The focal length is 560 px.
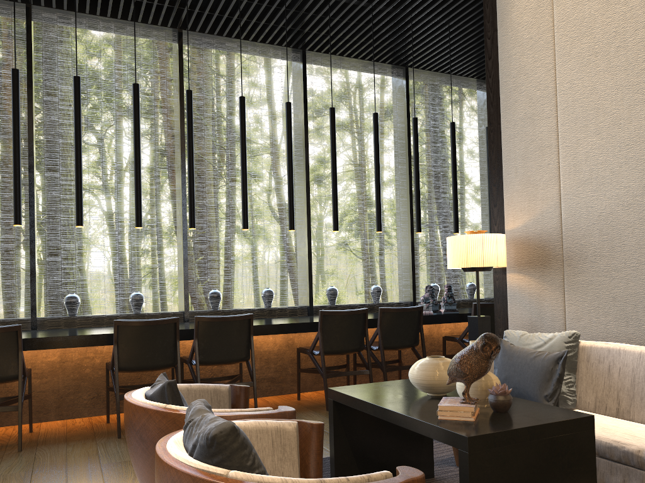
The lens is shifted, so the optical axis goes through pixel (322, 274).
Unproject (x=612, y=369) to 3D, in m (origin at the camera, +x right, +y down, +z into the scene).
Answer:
(1.42, 0.47, 2.73)

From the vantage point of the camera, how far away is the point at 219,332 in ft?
14.1

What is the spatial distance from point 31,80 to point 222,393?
456 centimetres

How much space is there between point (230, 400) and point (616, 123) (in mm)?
2501

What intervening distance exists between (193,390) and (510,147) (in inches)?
101

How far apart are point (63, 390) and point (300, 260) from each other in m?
3.13

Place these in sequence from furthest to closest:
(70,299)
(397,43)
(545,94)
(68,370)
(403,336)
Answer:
(397,43) > (70,299) > (403,336) > (68,370) > (545,94)

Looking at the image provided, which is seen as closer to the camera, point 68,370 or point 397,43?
point 68,370

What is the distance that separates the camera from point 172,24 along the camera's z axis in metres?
6.15

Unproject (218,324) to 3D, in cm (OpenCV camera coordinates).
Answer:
(-79, 38, 427)

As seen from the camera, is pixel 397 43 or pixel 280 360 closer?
pixel 280 360

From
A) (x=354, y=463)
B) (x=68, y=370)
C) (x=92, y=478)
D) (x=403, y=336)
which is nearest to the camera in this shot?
(x=354, y=463)

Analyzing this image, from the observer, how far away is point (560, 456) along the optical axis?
1941 millimetres

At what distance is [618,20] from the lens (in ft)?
9.80

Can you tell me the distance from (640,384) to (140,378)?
3.76m

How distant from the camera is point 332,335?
4.72 meters

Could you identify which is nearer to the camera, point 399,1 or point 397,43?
point 399,1

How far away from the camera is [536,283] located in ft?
11.6

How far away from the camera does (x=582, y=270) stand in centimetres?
323

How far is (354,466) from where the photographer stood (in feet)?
8.90

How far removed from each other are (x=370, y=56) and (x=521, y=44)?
12.3 ft

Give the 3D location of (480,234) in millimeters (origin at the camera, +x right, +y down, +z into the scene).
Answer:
(987, -251, 3473)

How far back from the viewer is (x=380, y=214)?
5.85 meters
